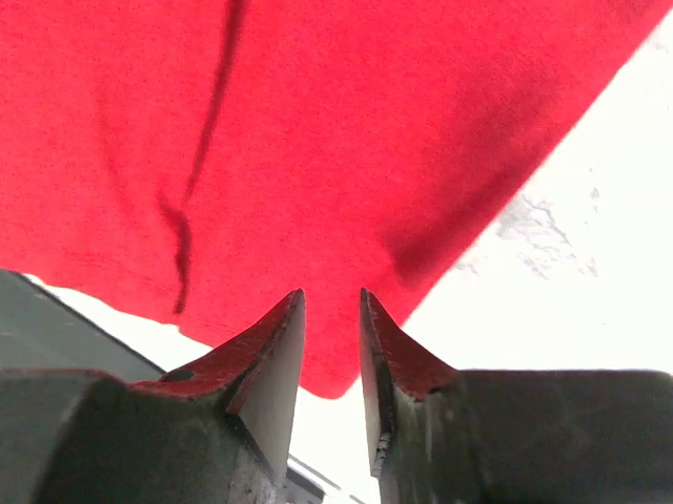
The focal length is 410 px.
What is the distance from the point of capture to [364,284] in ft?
0.73

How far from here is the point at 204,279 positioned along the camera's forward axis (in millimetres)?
234

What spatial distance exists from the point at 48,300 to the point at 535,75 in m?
0.30

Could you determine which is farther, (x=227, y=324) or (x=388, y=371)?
(x=227, y=324)

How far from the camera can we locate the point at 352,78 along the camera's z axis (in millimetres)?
155

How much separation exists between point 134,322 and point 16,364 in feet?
0.41

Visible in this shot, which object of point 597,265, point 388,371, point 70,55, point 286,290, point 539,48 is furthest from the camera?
point 286,290

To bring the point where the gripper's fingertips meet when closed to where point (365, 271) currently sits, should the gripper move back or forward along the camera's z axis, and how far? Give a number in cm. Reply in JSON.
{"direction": "forward", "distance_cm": 6.8}

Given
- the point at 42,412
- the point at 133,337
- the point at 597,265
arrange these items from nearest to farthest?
1. the point at 42,412
2. the point at 597,265
3. the point at 133,337

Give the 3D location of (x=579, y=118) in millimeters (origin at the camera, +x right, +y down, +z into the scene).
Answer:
(89, -50, 155)

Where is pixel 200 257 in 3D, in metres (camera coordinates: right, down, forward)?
(-0.078, 0.004, 0.223)

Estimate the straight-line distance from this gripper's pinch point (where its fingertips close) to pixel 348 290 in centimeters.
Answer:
7.8

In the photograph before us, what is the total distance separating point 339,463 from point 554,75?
1.139 ft

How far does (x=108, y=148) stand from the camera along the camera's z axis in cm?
18.7

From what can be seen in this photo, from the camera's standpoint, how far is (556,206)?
7.12 inches

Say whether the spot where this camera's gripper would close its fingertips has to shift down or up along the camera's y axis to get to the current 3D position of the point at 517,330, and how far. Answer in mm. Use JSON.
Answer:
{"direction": "down", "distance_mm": 27}

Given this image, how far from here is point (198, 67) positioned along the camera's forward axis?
15.9 centimetres

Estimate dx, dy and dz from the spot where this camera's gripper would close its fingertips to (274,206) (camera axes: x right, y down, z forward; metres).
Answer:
(-0.028, -0.039, 0.048)

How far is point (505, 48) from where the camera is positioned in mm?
143

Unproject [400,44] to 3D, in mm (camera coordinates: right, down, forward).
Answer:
(20, -73, 146)

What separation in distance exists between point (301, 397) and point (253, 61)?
234 millimetres

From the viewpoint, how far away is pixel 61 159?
0.639 feet

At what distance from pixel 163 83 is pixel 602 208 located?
0.631 ft

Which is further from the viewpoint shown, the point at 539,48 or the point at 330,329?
the point at 330,329

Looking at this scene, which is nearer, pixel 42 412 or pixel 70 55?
pixel 42 412

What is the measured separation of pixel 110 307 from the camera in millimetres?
262

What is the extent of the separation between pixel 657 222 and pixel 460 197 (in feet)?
0.29
